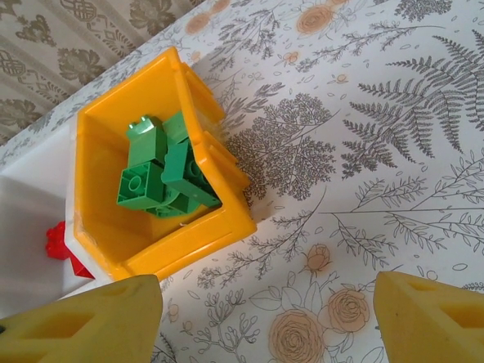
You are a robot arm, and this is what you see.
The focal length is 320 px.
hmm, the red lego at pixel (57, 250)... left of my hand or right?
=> Hmm, left.
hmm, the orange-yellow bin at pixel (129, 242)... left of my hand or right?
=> Hmm, left.
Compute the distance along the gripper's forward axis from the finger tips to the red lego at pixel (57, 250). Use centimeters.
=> 19.2 cm.
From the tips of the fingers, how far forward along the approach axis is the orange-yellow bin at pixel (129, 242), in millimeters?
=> The orange-yellow bin at pixel (129, 242) is 148 mm ahead.
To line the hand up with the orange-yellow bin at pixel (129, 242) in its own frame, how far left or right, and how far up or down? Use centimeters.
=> To center the orange-yellow bin at pixel (129, 242) on the tool axis, the gripper moves 11.4 cm left and 10.0 cm down.
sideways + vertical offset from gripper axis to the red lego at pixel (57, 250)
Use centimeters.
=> Aligning the claw with the red lego at pixel (57, 250) in the gripper's frame takes 21.4 cm left and 14.6 cm down.
